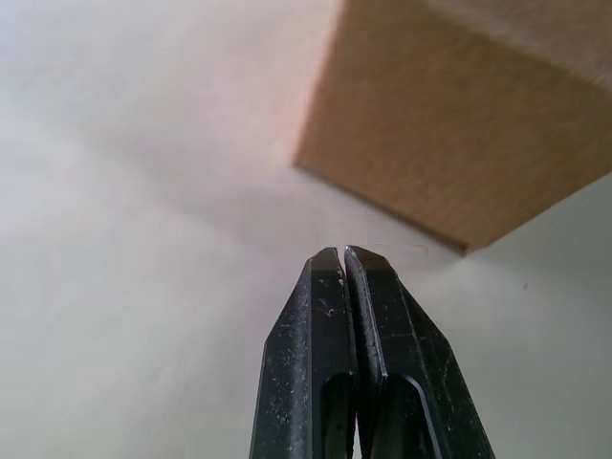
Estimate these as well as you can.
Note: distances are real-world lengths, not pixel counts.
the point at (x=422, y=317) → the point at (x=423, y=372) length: 11 millimetres
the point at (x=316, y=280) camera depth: 73 millimetres
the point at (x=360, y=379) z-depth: 61 millimetres
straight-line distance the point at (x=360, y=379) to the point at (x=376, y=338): 7 millimetres
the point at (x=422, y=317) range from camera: 66 millimetres
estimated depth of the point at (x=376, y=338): 61 millimetres
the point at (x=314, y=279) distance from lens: 73 millimetres
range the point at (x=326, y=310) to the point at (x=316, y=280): 8 millimetres
